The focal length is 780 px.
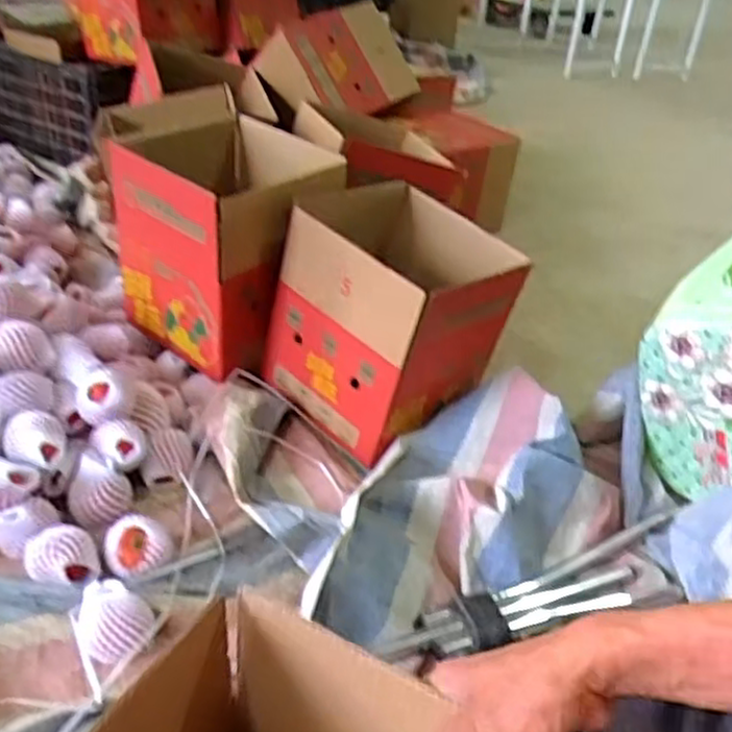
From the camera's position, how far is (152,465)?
1.06m

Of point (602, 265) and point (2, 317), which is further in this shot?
point (602, 265)

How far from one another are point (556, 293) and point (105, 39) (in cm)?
127.5

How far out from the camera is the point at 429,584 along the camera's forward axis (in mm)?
953

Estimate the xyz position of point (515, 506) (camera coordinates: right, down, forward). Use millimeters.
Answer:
(190, 178, 994)

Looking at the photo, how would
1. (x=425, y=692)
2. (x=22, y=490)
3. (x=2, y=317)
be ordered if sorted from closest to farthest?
(x=425, y=692) → (x=22, y=490) → (x=2, y=317)

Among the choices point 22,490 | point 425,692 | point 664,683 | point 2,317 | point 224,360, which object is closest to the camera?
point 664,683

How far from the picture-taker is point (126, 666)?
822 millimetres

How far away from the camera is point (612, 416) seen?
121.4 centimetres

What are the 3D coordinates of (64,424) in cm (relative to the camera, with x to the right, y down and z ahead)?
(-39.8, 7.8, 103.0)

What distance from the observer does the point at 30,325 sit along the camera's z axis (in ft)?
3.45

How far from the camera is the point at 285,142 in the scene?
1252mm

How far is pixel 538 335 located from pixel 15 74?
5.041ft

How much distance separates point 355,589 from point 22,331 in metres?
0.56

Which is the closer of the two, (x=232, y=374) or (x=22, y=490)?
(x=22, y=490)

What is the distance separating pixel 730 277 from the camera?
1.18 meters

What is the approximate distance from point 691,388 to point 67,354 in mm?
847

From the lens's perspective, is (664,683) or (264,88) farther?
(264,88)

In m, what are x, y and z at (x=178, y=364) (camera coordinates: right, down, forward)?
(-0.296, -0.002, 1.236)

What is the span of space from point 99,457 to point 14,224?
754mm

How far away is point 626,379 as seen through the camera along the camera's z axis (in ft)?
3.94

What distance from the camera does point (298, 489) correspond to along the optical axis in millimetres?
1089

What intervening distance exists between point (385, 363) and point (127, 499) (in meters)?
0.39
